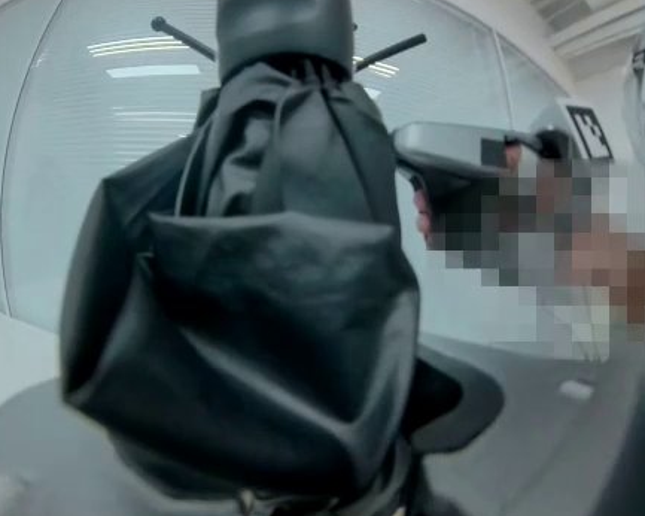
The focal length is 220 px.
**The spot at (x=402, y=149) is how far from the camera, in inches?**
Depth: 5.9 in.

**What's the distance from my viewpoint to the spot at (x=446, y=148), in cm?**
About 13.3 cm from the camera.

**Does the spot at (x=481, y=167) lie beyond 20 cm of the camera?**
No

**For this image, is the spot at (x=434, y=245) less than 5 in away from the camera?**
No

